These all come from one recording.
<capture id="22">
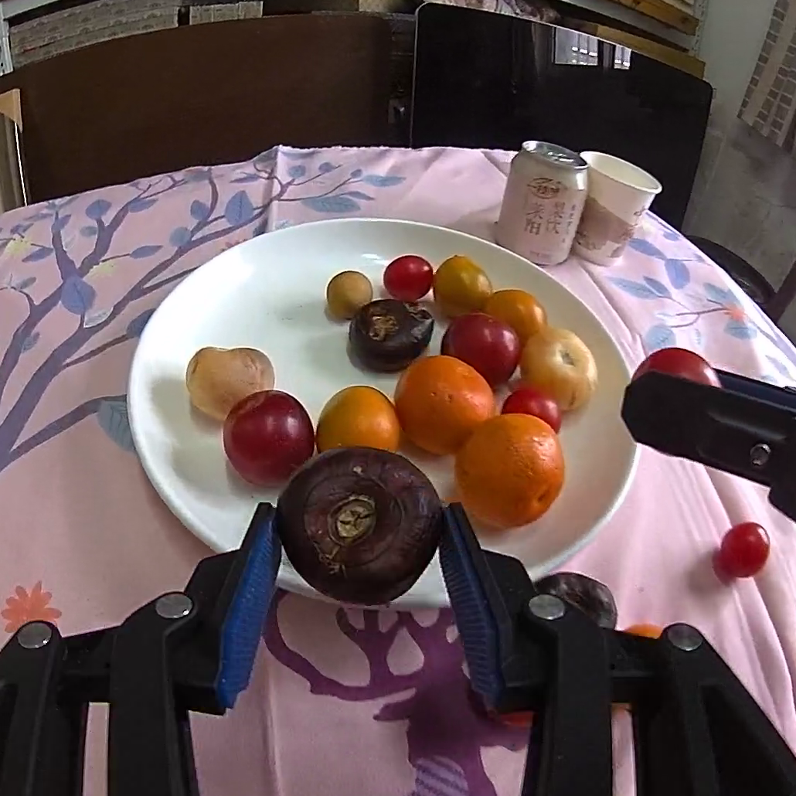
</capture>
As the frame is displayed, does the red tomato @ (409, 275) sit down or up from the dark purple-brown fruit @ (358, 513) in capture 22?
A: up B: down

A: up

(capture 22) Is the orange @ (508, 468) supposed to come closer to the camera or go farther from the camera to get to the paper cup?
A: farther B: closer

A: farther

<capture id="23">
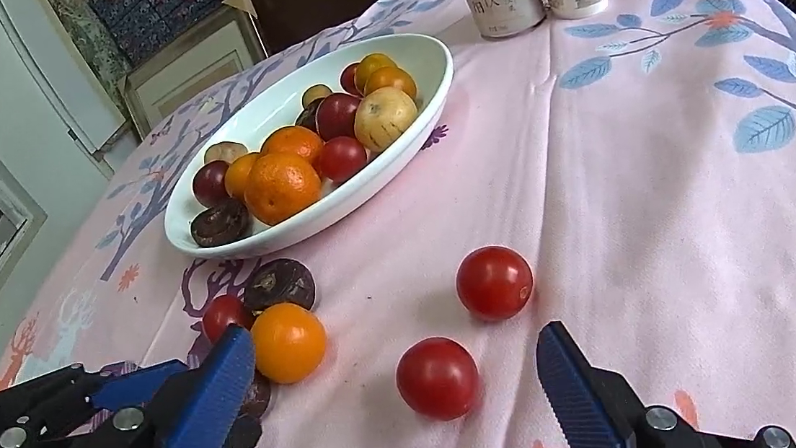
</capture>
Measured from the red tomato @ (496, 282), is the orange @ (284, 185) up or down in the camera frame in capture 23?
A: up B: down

A: up

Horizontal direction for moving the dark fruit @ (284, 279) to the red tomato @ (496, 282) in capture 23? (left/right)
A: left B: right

B: right

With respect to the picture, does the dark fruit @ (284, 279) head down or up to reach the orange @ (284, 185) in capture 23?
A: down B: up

B: up

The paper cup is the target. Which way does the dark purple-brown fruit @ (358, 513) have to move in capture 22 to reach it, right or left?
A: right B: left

A: right

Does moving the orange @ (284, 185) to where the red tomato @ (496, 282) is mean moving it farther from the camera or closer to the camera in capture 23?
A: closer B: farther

A: closer

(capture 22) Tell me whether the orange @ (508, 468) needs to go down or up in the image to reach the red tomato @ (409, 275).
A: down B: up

B: up

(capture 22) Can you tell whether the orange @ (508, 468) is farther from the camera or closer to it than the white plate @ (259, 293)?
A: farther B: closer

B: closer

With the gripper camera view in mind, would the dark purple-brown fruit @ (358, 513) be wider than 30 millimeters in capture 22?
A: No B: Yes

B: Yes

